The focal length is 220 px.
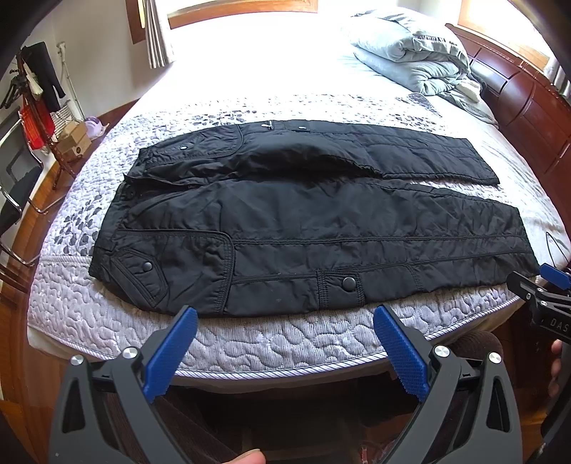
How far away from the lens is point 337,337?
8.37 inches

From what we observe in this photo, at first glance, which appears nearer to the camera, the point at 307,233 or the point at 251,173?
the point at 307,233

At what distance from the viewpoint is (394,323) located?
94 mm

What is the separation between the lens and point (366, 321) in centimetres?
22.0

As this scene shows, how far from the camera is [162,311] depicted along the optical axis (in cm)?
21.1

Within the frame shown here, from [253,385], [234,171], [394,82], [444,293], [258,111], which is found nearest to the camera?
[253,385]

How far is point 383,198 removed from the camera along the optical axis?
0.989 feet

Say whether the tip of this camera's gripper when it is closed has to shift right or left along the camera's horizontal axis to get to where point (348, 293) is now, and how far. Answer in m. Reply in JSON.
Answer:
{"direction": "right", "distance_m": 0.070}

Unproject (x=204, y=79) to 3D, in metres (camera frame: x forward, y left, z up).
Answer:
(0.763, 0.375, 0.761)

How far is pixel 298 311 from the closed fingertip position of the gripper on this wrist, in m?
0.098

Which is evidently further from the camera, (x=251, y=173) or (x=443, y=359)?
(x=251, y=173)

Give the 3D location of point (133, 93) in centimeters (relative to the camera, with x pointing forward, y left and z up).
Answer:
(145.2, 156.7, 154.4)

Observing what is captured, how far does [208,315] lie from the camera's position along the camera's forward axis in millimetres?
215

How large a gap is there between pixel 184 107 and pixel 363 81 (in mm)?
776

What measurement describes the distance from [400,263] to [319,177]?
0.571 ft

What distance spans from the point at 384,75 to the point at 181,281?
4.300ft

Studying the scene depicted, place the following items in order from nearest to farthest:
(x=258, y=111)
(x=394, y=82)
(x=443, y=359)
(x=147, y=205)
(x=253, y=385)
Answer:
(x=443, y=359)
(x=253, y=385)
(x=147, y=205)
(x=258, y=111)
(x=394, y=82)

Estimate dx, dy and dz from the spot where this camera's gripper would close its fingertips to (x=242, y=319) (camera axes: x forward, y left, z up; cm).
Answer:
(9.1, 4.5, -4.8)

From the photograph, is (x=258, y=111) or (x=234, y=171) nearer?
(x=234, y=171)

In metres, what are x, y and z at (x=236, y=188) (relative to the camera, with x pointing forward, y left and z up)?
(0.304, 0.069, 0.077)

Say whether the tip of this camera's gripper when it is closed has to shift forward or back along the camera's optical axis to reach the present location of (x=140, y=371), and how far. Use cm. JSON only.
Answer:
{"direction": "back", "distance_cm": 7.0}

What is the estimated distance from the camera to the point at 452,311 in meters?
0.220

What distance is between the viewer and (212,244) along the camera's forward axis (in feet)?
0.833

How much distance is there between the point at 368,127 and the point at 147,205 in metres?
0.465

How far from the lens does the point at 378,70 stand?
86.1cm

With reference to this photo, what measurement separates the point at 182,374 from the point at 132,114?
959mm

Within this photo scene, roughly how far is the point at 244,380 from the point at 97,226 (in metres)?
0.367
